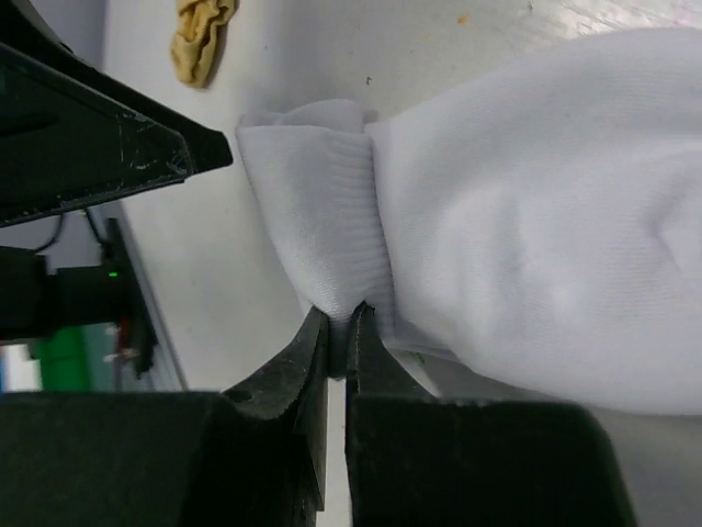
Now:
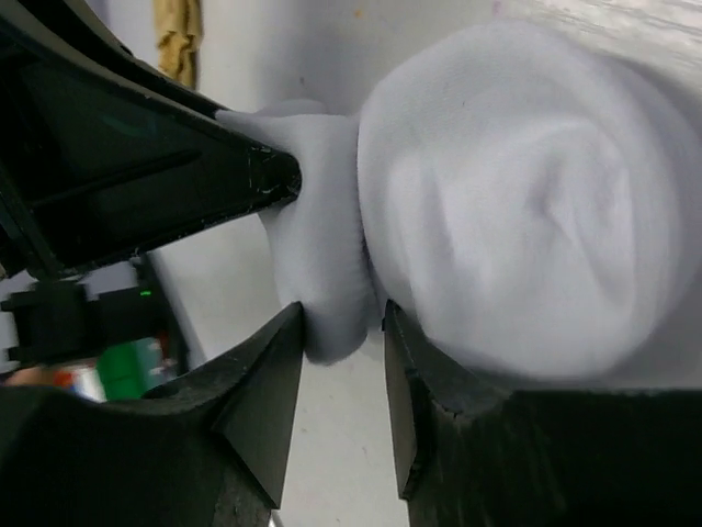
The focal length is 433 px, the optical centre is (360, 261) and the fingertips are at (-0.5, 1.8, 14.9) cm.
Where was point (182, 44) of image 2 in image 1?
[211, 15]
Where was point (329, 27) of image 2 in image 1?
[419, 30]
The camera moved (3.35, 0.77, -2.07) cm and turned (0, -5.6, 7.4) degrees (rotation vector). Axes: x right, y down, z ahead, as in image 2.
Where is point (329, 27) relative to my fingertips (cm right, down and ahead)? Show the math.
In image 1: (419, 30)
Lens distortion: small
Without the rotation = (419, 30) rotated by (0, 5.6, -7.4) degrees = (432, 18)
Shift in x = 432 - 329 = 103 px
Pixels from centre = 432 - 360 = 72 px
Depth = (focal length × move right - pixels from centre × move ahead) / shift = (433 × 3.35 - 72 × (-2.07)) / 103 = (1450.55 - (-149.04)) / 103 = 1599.59 / 103 = 15.5 cm
Right of the camera = (x - centre x) × depth / focal length = (329 - 360) × 15.5 / 433 = -1.1 cm
Down from the camera = (y - centre y) × depth / focal length = (27 - 261) × 15.5 / 433 = -8.4 cm
From the fingertips = (right, down, depth) - fingertips = (-1.1, -8.4, 15.5) - (-0.5, 1.8, 14.9) = (-0.6, -10.2, 0.6) cm
Between the fingers? no
